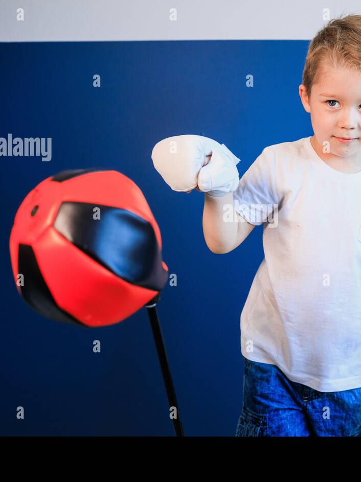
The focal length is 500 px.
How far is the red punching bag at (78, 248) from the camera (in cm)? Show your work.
Endpoints: (8, 248), (161, 248)
Actual span ≈ 19.6 cm
Apparent span = 161 - 8 = 153 px
Depth = focal length × actual span / apparent span = 500 × 19.6 / 153 = 64.1 cm
